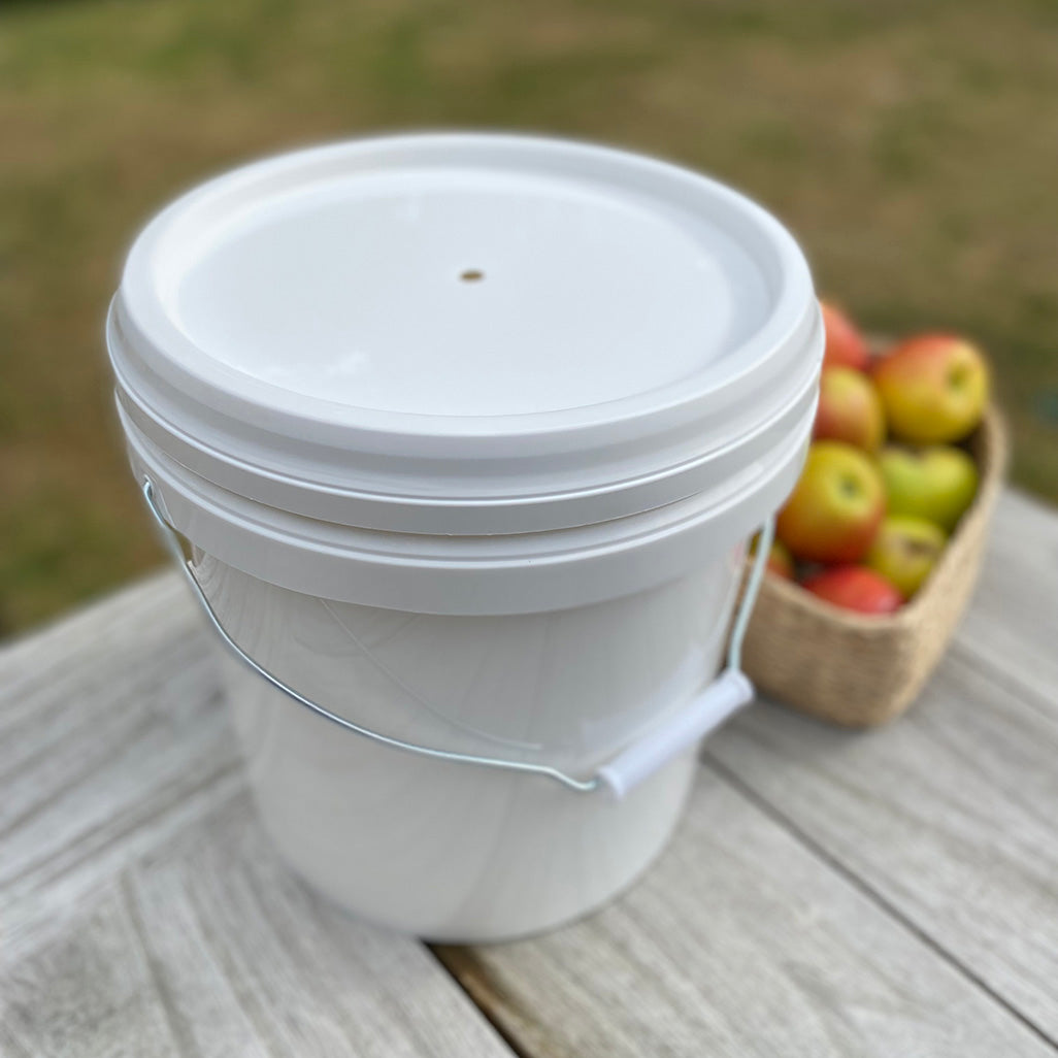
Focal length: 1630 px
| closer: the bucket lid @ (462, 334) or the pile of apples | the bucket lid |
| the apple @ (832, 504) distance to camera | 867 millimetres |
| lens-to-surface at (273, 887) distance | 777 millimetres |
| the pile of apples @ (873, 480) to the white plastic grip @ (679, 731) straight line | 256 millimetres |
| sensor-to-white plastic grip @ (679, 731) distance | 692 millimetres |
